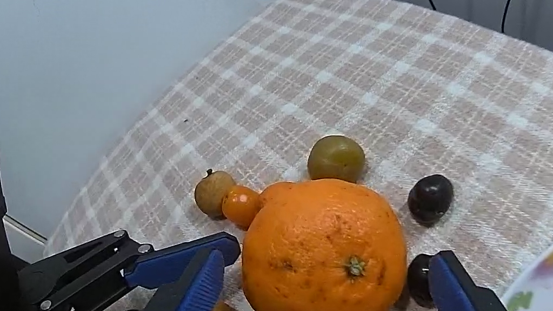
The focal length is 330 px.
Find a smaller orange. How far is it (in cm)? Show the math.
Position in the image: (240, 204)
Edge pixels: (231, 221), (251, 189)
Size in pixels = sqrt((251 - 231)^2 + (221 - 189)^2) = 38 px
Physical size: about 2.4 cm
Distance from the camera = focal length * physical size / size in pixels = 330 * 2.4 / 38 = 20.8 cm
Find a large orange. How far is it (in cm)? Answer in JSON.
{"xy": [325, 255], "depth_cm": 11.6}
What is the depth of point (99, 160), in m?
0.320
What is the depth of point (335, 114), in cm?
23.6
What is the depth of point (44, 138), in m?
0.261
